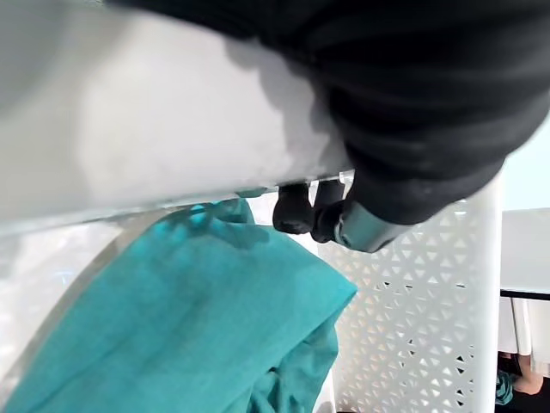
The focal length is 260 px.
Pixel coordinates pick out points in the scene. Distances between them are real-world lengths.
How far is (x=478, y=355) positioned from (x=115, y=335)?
0.706ft

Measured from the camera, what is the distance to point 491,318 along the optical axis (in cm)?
16.5

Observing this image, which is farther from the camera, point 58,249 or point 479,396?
point 479,396

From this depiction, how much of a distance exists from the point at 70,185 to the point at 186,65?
0.027 meters

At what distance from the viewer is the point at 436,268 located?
7.06 inches

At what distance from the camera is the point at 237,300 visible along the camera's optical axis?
143mm

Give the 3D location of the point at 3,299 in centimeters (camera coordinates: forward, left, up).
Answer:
(10.5, 11.4, -3.5)

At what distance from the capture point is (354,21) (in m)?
0.036

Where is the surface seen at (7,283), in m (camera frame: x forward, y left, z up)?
(0.108, 0.116, -0.029)

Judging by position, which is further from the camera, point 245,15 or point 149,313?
point 149,313

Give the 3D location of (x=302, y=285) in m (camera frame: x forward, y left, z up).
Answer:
(0.163, -0.013, -0.044)

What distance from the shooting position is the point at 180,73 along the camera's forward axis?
42mm

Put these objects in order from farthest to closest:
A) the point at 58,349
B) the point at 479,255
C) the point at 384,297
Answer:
the point at 384,297 > the point at 479,255 > the point at 58,349

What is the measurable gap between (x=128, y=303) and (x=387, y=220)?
128mm

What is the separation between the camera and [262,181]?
6.1cm

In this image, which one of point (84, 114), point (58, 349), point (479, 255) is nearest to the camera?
point (84, 114)

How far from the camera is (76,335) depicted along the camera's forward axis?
117 mm

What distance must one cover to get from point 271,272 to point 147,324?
69 millimetres

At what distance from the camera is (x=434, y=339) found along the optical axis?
0.619ft

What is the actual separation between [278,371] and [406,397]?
11.1 centimetres

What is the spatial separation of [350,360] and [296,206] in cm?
18.8

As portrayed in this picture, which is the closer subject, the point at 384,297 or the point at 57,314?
the point at 57,314

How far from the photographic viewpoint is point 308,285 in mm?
166
